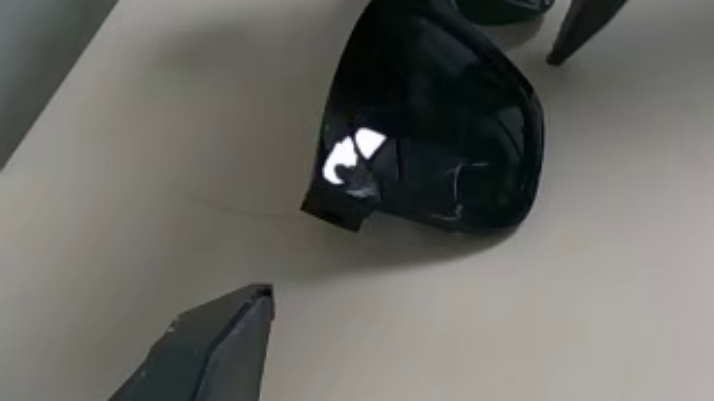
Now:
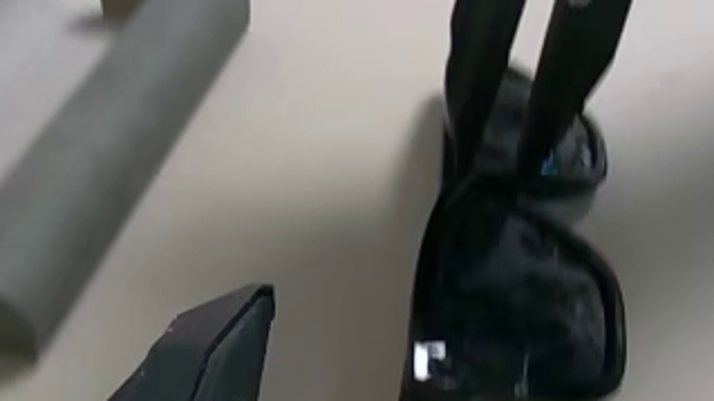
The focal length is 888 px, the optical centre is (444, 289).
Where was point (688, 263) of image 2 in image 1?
[686, 118]
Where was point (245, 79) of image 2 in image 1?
out of view
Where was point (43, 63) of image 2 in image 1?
out of view
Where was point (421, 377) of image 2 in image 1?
moved
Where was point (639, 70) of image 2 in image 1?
out of view
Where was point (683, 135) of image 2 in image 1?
out of view
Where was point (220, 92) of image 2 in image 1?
out of view
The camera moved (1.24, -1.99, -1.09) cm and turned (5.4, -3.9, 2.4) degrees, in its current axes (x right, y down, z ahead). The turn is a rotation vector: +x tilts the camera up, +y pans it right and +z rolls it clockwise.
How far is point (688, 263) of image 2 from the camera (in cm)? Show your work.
Match in image 1: (686, 118)
Lens distortion: small
Without the rotation = (686, 118) rotated by (-5.4, 3.9, -2.4) degrees = (743, 190)
Shift in y = 190 - 263 = -73 px
Pixels from centre = 190 - 289 = -99 px
Depth = (focal length × move down - pixels from centre × move ahead) / shift = (888 × (-1.99) - (-99) × (-1.09)) / (-73) = (-1767.12 - 107.91) / (-73) = -1875.03 / (-73) = 25.7 cm
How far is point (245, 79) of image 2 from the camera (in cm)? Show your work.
Match in image 1: out of view, so can't triangulate
Depth by eye ≈ 30.6 cm
